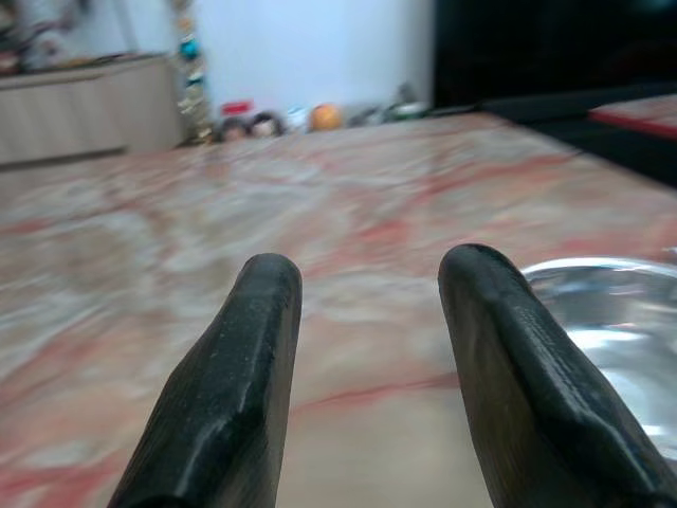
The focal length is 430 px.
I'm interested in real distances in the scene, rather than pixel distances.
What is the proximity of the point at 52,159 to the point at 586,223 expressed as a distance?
105.6cm

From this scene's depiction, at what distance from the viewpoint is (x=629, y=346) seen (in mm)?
252

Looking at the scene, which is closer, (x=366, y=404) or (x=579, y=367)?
(x=579, y=367)

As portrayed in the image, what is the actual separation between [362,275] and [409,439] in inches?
6.84

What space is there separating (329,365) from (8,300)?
1.099 feet

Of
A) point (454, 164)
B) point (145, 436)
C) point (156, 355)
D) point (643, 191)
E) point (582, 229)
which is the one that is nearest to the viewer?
point (145, 436)

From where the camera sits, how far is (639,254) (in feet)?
1.200

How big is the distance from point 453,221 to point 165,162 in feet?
1.937

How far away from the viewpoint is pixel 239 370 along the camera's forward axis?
60 millimetres

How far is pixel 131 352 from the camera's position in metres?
0.313

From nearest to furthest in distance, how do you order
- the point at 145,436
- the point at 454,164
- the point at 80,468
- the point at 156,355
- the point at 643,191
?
the point at 145,436, the point at 80,468, the point at 156,355, the point at 643,191, the point at 454,164

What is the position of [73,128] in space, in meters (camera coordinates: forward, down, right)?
(0.925, -0.274, -0.587)

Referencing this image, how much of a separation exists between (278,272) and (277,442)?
0.036 metres

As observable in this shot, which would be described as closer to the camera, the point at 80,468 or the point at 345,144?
the point at 80,468

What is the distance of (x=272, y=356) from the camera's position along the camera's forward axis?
0.065 meters

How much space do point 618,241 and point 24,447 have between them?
1.559 ft

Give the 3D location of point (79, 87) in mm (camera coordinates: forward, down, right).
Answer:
(885, -348, -548)

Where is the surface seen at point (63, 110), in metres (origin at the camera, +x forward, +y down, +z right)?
(0.904, -0.306, -0.594)

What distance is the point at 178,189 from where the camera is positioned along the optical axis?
64.7 centimetres

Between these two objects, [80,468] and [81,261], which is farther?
[81,261]

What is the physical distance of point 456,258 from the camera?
0.103 metres

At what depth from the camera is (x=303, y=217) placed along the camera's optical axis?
0.507 metres

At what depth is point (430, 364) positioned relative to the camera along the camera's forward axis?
26.9cm
